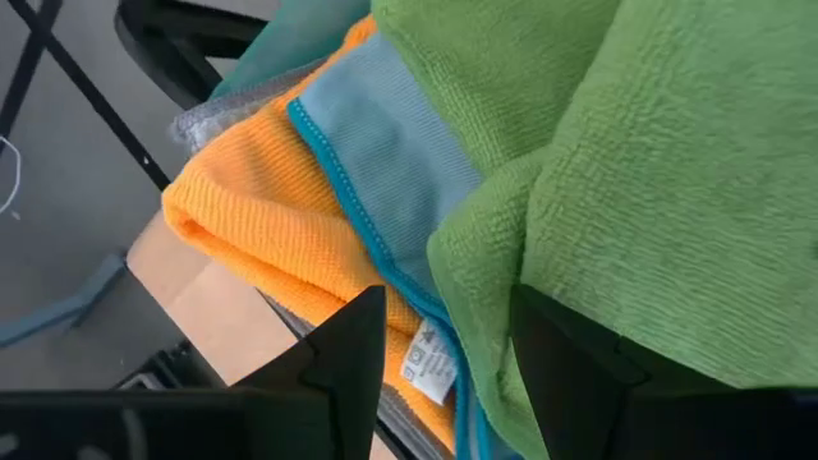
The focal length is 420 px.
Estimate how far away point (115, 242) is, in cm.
163.8
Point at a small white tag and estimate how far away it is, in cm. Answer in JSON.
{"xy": [430, 369], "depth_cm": 13.9}
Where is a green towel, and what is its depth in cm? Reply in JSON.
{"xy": [648, 216], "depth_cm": 9.8}
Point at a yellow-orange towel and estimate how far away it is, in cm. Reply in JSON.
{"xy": [253, 211], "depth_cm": 12.8}
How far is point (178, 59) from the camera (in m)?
0.19
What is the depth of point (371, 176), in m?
0.15
